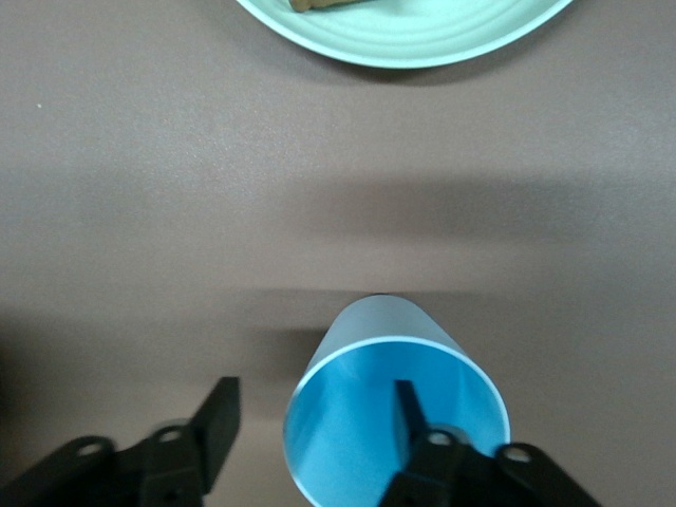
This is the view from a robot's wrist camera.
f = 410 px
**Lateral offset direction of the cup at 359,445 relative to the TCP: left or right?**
Right, that's it.

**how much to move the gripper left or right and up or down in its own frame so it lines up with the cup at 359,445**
Move 0.7 inches right and 0.9 inches down.

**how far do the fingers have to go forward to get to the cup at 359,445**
Looks like 0.6 inches.

